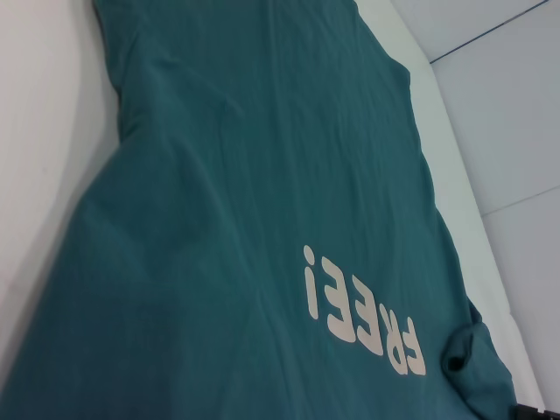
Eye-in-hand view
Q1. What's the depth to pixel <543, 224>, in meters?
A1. It's 0.907 m away.

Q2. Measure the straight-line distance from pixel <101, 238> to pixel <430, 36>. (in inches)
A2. 42.0 in or so.

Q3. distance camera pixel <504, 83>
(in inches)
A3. Close to 41.5 in.

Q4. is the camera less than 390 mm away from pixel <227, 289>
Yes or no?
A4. Yes

